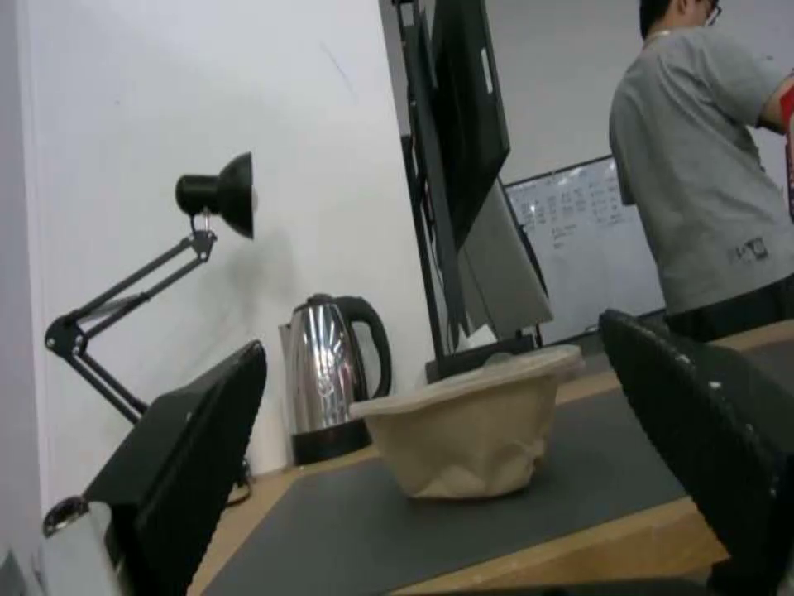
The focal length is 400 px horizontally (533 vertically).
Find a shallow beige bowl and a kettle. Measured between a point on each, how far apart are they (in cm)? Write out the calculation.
Shallow beige bowl: pixel (467, 437), depth ≈ 27.4 cm
Kettle: pixel (327, 379), depth ≈ 73.0 cm
Gap across the image ≈ 17.9 cm
Depth gap = 73.0 − 27.4 = 45.6 cm
Total distance = √(gap across the image² + depth gap²) = √(17.9² + 45.6²) = 49.0 cm
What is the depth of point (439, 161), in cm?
105.4
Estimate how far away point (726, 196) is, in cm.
111.6
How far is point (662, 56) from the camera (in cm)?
119.5
